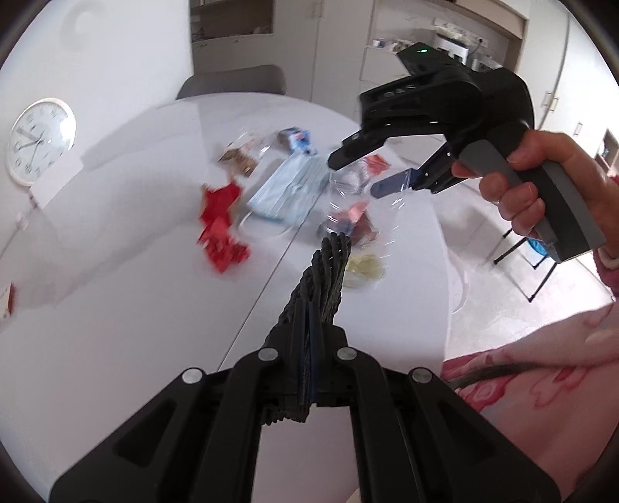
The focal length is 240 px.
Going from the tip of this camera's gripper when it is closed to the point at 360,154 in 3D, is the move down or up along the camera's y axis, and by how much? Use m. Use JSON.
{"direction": "up", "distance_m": 0.113}

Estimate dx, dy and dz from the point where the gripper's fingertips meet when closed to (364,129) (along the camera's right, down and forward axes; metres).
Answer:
(0.042, -0.121, 0.018)

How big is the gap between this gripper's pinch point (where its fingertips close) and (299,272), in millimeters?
174

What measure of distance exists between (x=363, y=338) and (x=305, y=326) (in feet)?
0.61

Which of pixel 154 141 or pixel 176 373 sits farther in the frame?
pixel 154 141

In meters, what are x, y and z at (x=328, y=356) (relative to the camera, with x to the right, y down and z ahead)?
(0.009, 0.038, 0.081)

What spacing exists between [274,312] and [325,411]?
0.13m

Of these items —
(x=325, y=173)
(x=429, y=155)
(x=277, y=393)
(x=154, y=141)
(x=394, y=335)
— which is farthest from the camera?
(x=429, y=155)

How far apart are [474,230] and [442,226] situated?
0.33m

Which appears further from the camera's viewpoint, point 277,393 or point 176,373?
point 176,373

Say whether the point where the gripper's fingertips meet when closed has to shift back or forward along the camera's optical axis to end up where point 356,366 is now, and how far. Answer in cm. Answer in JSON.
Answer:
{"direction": "back", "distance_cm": 6.0}

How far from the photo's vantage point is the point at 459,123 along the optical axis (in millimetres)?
117

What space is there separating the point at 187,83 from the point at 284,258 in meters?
1.00

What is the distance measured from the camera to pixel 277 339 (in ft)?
0.30

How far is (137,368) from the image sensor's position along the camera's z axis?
0.672 ft

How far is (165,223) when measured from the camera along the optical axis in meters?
0.34

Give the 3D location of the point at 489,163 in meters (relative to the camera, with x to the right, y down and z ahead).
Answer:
(0.124, -0.059, 0.116)

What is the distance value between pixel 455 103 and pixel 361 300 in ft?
0.78

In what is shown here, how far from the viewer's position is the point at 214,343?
0.24 metres

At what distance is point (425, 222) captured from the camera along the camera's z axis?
0.38 meters

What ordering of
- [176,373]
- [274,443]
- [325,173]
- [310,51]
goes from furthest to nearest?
[310,51] > [325,173] > [176,373] > [274,443]

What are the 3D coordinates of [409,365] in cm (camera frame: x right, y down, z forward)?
(12.3, 13.2, 23.7)

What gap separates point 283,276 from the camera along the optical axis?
0.30 metres

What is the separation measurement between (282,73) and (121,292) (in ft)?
3.23

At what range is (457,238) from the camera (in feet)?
4.64

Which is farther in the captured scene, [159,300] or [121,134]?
[121,134]

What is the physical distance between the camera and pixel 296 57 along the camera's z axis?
1512 millimetres
